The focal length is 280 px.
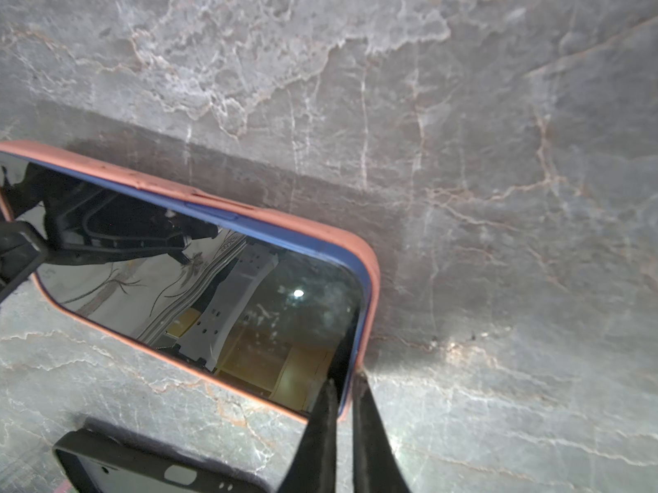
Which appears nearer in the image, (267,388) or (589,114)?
(589,114)

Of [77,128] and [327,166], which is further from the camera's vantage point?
[77,128]

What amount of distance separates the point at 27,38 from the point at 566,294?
0.641ft

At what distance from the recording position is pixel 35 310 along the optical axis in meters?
0.165

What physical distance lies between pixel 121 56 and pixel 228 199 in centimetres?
5.6

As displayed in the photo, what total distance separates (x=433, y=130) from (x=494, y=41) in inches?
0.86

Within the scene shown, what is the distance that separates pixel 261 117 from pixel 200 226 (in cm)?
4.2

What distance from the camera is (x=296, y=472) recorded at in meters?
0.062

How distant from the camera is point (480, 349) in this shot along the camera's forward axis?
0.087m

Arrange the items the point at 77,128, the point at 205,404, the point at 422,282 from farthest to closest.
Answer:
the point at 205,404 → the point at 77,128 → the point at 422,282

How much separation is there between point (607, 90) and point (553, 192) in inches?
0.89

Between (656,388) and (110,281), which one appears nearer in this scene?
(656,388)

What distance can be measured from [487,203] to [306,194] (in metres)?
0.052

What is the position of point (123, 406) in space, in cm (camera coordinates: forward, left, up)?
(16.9, 11.7, -8.5)

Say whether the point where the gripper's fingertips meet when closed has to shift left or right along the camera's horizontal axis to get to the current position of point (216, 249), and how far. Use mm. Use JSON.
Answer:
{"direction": "left", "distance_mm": 44}

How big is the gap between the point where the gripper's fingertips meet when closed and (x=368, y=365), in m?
0.015

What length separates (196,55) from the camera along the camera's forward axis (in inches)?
3.38

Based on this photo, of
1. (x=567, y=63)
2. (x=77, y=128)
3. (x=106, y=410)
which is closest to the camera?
(x=567, y=63)

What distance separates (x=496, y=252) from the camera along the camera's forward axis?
0.076 m

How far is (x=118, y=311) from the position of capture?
0.125 metres

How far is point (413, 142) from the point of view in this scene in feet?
0.242

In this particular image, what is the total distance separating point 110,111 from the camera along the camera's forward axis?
0.103 metres

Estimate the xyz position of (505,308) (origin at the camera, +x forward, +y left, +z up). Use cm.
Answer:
(8.0, -5.2, -1.7)

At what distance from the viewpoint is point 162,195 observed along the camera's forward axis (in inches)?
3.61

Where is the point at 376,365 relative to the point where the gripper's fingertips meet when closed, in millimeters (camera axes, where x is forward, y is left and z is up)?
(6, -13, 7)

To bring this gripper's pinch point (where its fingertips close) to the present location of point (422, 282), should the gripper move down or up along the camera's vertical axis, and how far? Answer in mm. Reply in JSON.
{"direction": "up", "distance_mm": 37}

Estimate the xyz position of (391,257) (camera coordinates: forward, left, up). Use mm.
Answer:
(87, -20, -3)
